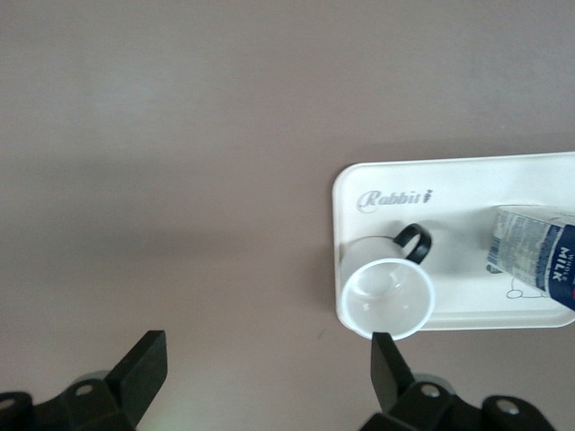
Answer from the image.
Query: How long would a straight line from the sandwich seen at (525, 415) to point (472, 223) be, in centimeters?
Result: Sandwich not visible.
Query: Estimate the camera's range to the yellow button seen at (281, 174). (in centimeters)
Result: Not found.
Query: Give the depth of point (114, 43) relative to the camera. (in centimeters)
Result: Approx. 39.1 cm.
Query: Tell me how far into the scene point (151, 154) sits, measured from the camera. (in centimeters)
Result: Approx. 42.3 cm.
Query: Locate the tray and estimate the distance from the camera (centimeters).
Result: (467, 192), 40.7 cm
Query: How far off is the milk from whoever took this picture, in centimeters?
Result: Approx. 32.3 cm.
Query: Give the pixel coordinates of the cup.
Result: (388, 299)
